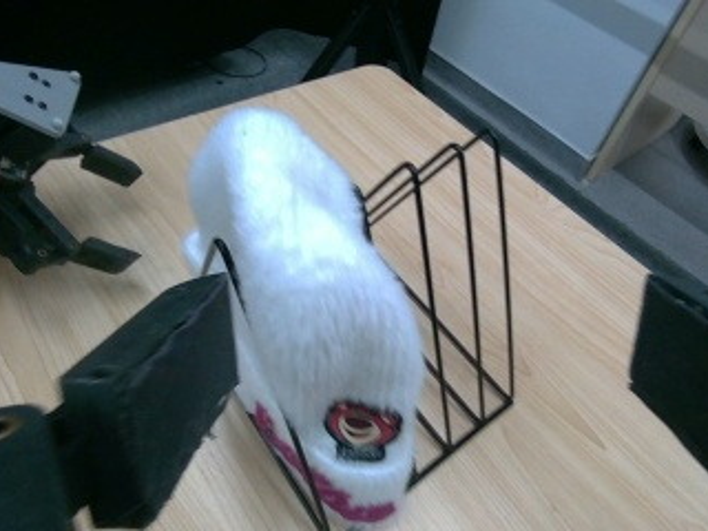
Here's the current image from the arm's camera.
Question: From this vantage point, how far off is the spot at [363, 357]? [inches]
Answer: 7.6

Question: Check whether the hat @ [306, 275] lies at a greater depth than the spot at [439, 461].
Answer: no

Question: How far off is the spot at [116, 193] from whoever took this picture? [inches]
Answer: 17.4

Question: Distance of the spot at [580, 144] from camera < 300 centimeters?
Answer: yes

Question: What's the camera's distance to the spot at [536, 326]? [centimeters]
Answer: 38.9

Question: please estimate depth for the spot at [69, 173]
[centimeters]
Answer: 45.0

